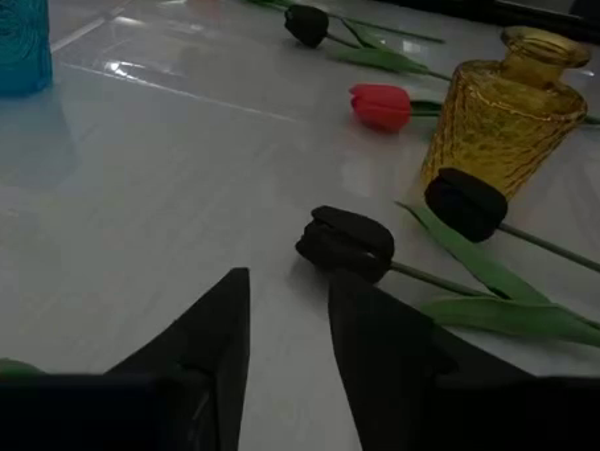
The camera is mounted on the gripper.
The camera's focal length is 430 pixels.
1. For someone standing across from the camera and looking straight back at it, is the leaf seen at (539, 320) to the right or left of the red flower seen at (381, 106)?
Left
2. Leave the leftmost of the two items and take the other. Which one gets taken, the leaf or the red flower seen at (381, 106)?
The leaf
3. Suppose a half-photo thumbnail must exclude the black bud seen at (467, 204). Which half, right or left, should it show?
Left
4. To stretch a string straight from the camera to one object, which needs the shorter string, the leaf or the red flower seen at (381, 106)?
The leaf
